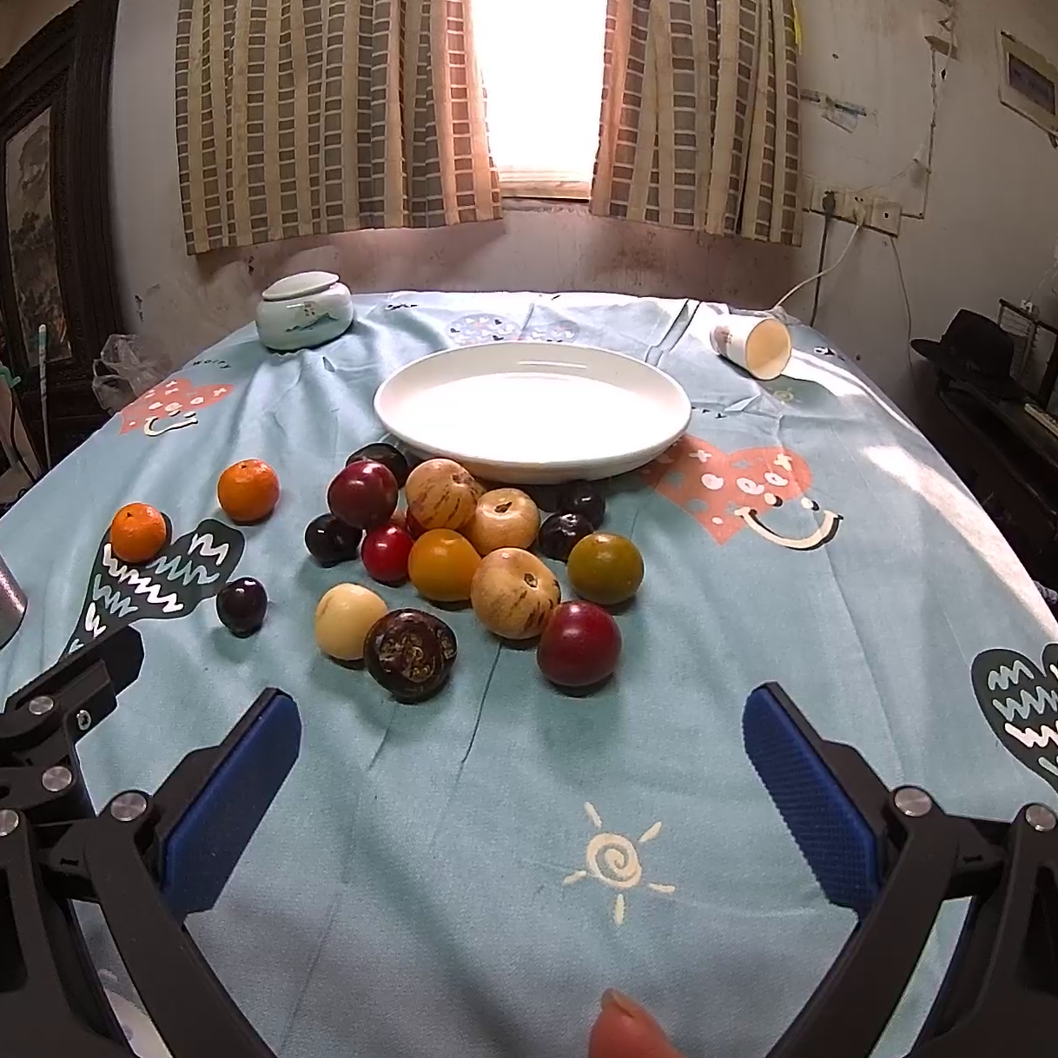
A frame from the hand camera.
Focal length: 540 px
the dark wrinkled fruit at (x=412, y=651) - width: 4 centimetres
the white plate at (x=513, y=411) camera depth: 45 centimetres
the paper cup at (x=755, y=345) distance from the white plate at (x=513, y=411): 29 centimetres
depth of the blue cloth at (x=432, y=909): 16 centimetres
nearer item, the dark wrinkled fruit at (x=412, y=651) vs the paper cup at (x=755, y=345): the dark wrinkled fruit
